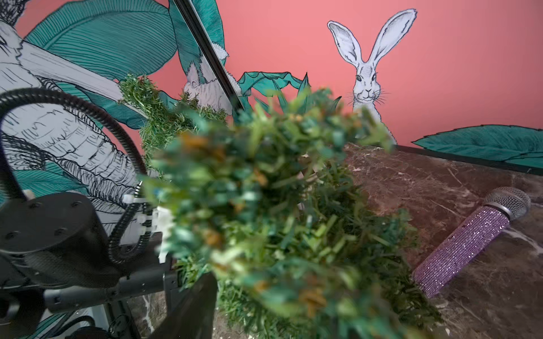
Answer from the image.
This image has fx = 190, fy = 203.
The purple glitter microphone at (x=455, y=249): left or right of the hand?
Right.
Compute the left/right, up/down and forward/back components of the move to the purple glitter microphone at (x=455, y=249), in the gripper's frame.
12.0 inches to the right / 6.1 inches down / 6.6 inches forward.
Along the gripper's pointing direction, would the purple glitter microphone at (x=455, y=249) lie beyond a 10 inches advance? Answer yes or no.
No.
